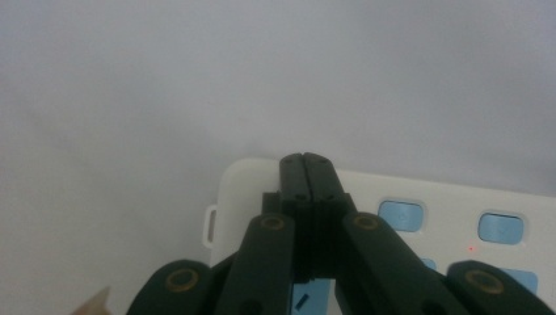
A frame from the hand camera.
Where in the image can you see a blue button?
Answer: x=401, y=215
